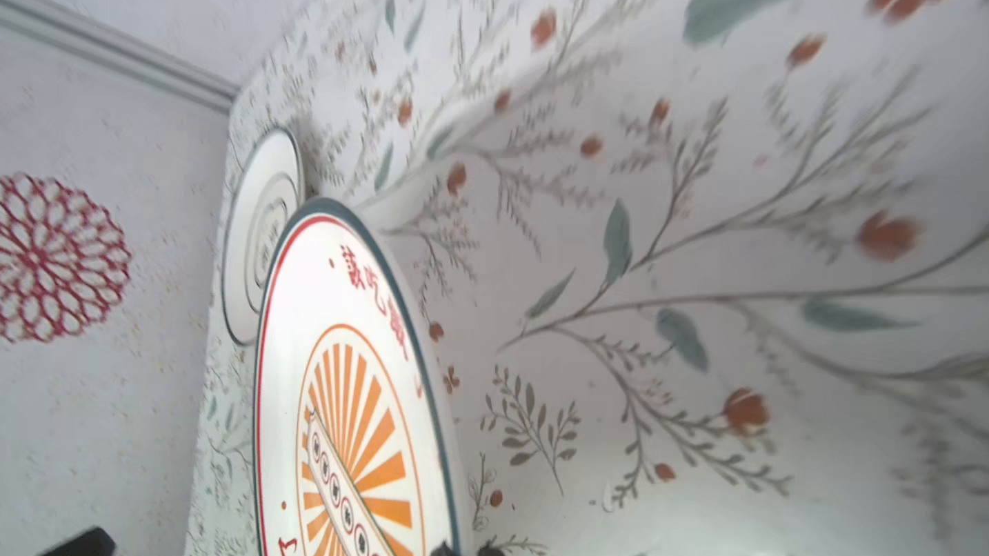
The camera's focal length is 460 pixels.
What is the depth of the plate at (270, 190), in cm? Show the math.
Real span ≈ 17.8 cm
Edges: (226, 323), (289, 132)
Span in pixels = √((289 − 226)² + (323 − 132)²) = 201 px
Depth = focal length × real span / span in pixels = 460 × 17.8 / 201 = 40.7 cm
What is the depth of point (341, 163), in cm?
34.6
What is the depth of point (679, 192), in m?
0.156
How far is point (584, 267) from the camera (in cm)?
18.0
